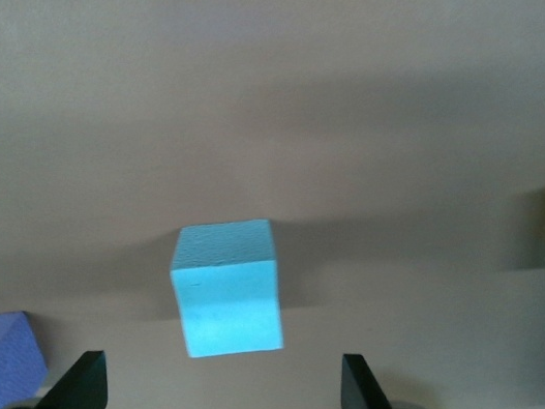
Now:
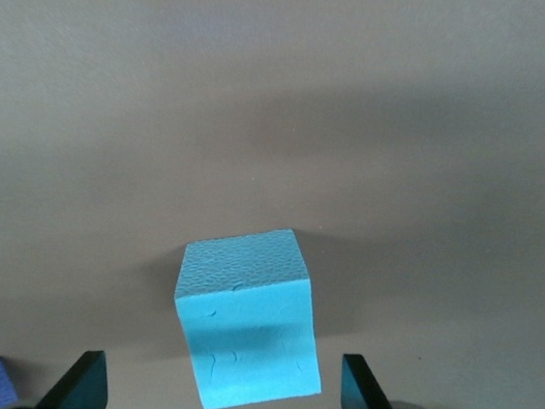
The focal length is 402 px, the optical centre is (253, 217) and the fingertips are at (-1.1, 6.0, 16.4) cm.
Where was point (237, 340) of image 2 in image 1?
[217, 305]
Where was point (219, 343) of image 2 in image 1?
[204, 306]
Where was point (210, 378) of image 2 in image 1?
[195, 333]
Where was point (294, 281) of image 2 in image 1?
[264, 261]
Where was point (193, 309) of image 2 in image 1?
[184, 279]
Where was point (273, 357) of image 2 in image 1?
[246, 320]
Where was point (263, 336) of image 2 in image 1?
[238, 304]
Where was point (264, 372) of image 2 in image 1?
[238, 331]
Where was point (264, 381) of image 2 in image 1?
[238, 338]
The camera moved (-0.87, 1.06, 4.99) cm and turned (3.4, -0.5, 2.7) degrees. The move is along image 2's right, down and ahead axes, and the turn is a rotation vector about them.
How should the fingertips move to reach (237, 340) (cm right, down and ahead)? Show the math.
In image 1: (217, 305)
Lens distortion: small
Without the rotation = (217, 305) rotated by (-3.4, 0.5, -2.7) degrees = (225, 332)
Shift in x = 225 - 237 = -12 px
Pixels from centre = 225 - 253 = -28 px
Depth = (focal length * move right - pixels from centre * move ahead) / shift = (402 * (-0.87) - (-28) * 4.99) / (-12) = (-349.74 - (-139.72)) / (-12) = -210.02 / (-12) = 17.5 cm
Right of the camera = (x - centre x) * depth / focal length = (237 - 253) * 17.5 / 402 = -0.7 cm
Down from the camera = (y - centre y) * depth / focal length = (340 - 217) * 17.5 / 402 = 5.4 cm
Offset = (right, down, depth) - fingertips = (-0.7, 5.4, 17.5) - (-1.1, 6.0, 16.4) = (0.4, -0.6, 1.1) cm
Is that point where the fingertips would close? maybe
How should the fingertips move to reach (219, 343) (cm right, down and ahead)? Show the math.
In image 1: (204, 306)
Lens distortion: small, but the point shifts too little to triangulate reliably
Depth by eye ~ 17.8 cm
Right of the camera = (x - centre x) * depth / focal length = (219 - 253) * 17.8 / 402 = -1.5 cm
Down from the camera = (y - centre y) * depth / focal length = (343 - 217) * 17.8 / 402 = 5.6 cm
Offset = (right, down, depth) - fingertips = (-1.5, 5.6, 17.8) - (-1.1, 6.0, 16.4) = (-0.4, -0.4, 1.4) cm
Is that point where the fingertips would close? maybe
